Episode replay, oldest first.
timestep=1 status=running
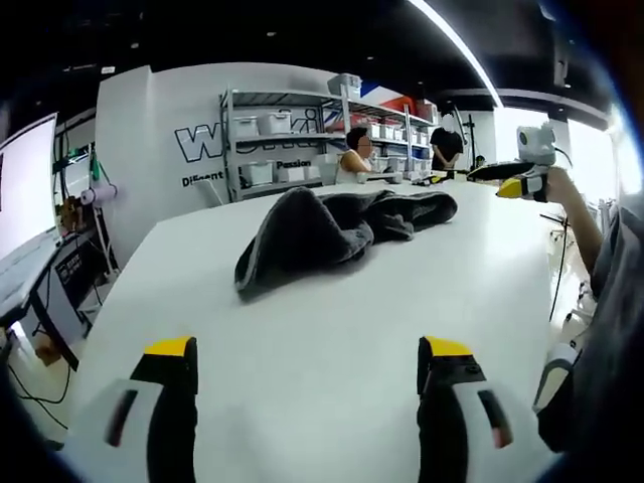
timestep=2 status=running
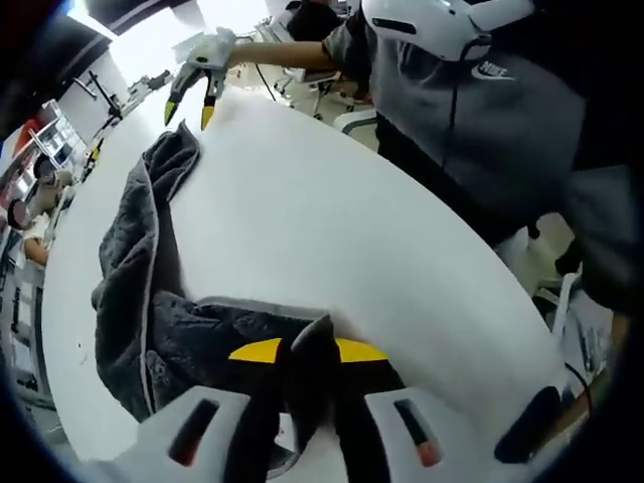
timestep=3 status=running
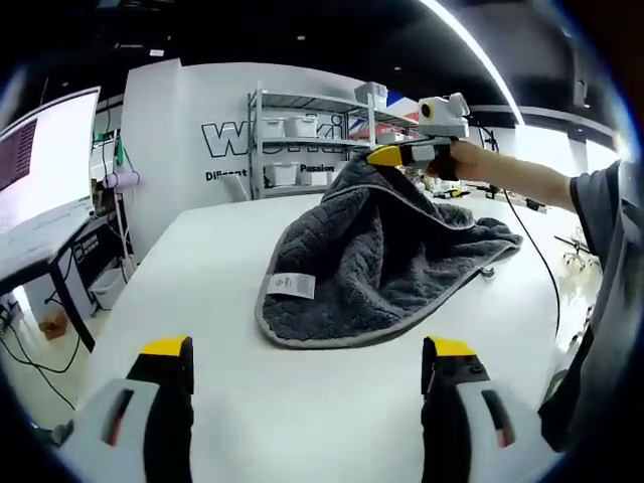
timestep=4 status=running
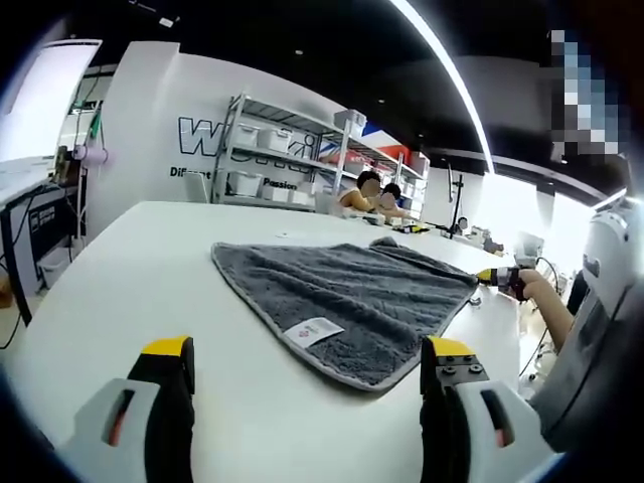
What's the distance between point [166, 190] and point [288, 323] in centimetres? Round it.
roughly 259 centimeters
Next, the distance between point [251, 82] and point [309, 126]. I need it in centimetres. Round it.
roughly 106 centimeters
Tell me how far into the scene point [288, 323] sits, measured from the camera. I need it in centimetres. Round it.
roughly 19 centimeters
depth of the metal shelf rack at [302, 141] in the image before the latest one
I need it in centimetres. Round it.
roughly 208 centimeters
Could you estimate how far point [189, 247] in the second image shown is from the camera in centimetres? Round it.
roughly 21 centimeters
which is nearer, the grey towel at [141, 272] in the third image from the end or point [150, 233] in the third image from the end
the grey towel at [141, 272] in the third image from the end
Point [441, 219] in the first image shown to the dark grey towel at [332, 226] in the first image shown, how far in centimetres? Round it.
roughly 35 centimeters
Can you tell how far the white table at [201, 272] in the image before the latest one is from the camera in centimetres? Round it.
roughly 30 centimeters
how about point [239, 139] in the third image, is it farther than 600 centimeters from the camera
nope
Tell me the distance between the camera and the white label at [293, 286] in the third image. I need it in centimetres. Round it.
roughly 21 centimeters
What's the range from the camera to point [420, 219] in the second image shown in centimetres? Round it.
roughly 19 centimeters
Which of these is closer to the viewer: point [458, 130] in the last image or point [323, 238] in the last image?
point [323, 238] in the last image
